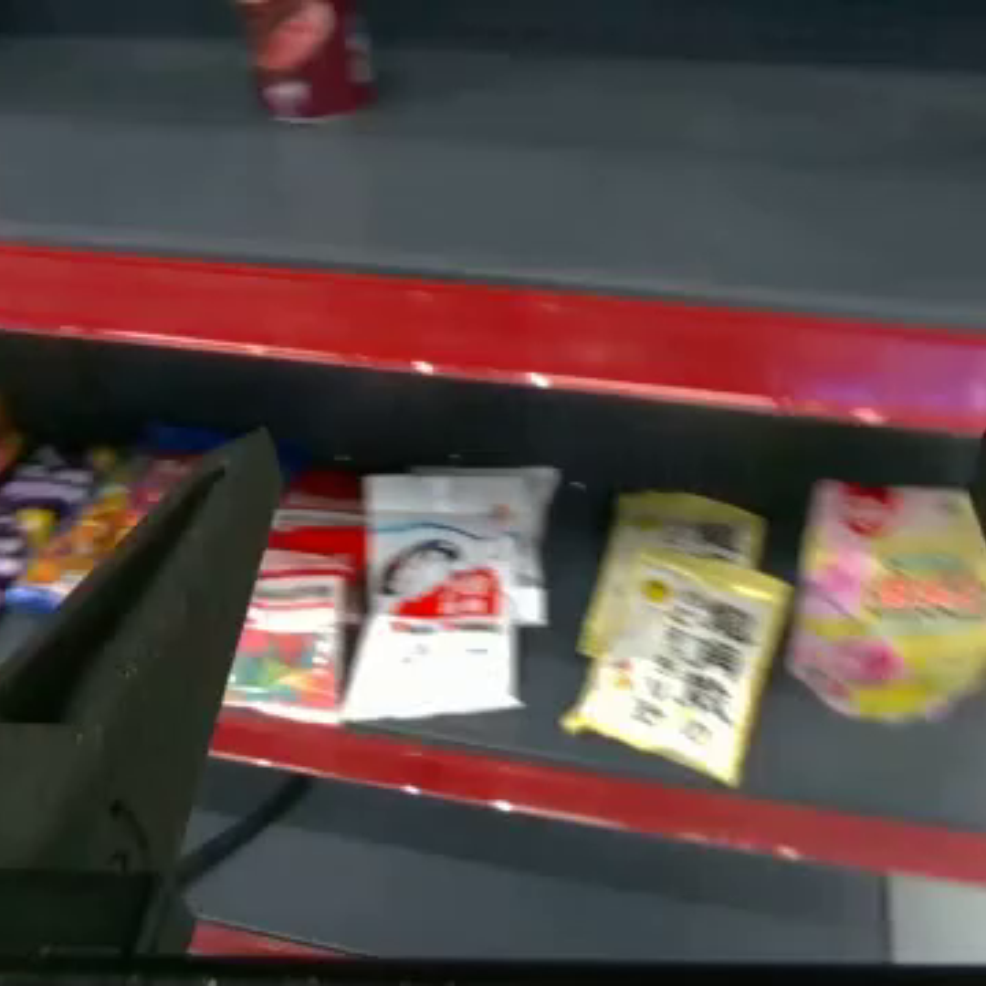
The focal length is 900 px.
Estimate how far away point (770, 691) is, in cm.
71.1
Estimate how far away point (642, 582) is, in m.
0.75
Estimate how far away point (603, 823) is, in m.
0.69
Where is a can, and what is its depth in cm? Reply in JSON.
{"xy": [299, 91], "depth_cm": 48.9}
